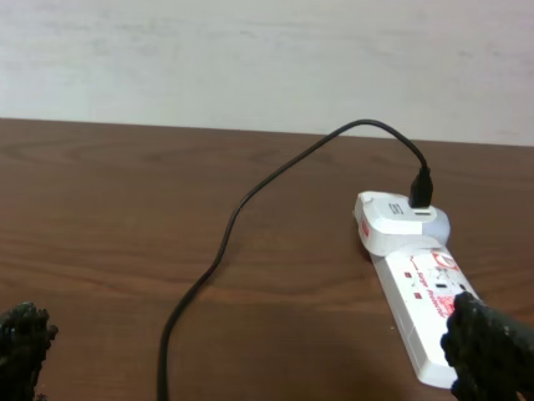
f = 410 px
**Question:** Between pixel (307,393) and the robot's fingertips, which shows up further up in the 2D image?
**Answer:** The robot's fingertips.

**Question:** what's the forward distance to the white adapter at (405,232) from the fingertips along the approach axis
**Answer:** 217 millimeters.

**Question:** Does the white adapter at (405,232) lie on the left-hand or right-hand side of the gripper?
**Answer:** Right.

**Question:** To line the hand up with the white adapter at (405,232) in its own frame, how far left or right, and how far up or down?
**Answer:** 137 millimeters to the right, 97 millimeters down.

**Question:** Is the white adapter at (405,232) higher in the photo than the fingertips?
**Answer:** Yes.

